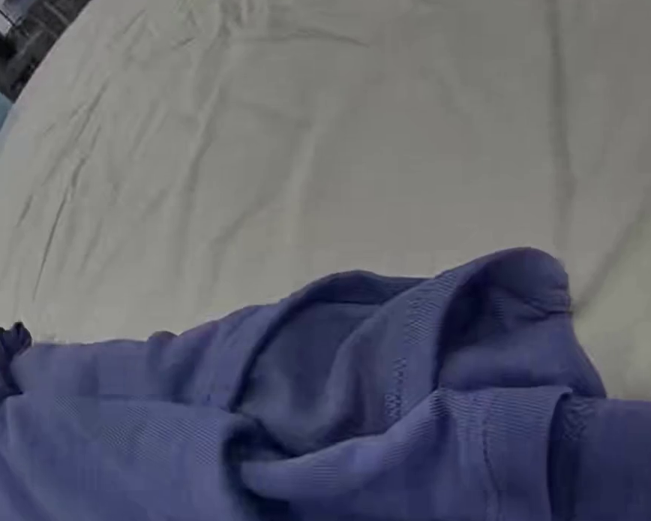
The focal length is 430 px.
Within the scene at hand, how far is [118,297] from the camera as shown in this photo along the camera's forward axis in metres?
0.189

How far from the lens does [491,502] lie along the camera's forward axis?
7.0cm

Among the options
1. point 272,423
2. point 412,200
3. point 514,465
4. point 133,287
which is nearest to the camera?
point 514,465

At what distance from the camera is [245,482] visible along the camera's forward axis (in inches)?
3.56

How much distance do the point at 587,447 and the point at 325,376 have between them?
63mm

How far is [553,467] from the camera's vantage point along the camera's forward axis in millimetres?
68

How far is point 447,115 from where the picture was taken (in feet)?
0.442

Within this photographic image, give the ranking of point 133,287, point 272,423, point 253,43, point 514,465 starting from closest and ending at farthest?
1. point 514,465
2. point 272,423
3. point 133,287
4. point 253,43

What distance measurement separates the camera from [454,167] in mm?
124

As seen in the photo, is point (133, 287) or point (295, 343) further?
point (133, 287)

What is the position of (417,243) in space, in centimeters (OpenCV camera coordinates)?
(2.6, -0.5, 11.9)

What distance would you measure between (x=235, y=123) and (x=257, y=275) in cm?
8.7

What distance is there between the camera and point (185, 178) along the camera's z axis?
0.646 ft

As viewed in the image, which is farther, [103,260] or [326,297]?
[103,260]

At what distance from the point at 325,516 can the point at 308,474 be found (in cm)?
1.2

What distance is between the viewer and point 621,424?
0.210 feet

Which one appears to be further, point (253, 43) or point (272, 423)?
point (253, 43)

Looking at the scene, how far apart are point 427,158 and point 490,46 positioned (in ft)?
0.189

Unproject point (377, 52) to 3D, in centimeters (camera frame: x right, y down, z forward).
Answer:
(1.7, -8.9, 16.9)

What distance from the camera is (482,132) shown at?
0.125 meters

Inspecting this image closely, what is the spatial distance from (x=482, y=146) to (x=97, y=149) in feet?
0.894

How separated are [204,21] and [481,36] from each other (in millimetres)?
231

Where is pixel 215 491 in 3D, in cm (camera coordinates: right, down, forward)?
(-2.8, 5.2, 8.9)
